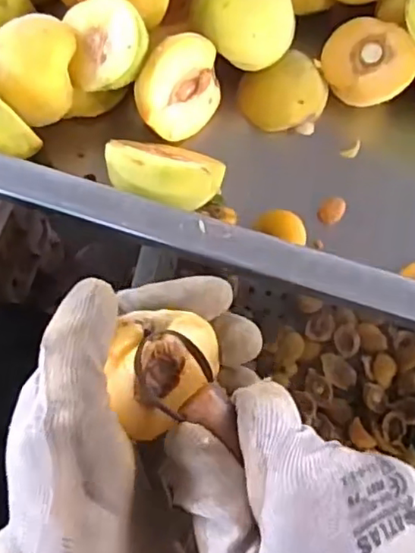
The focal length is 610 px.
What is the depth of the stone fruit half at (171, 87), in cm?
36.8
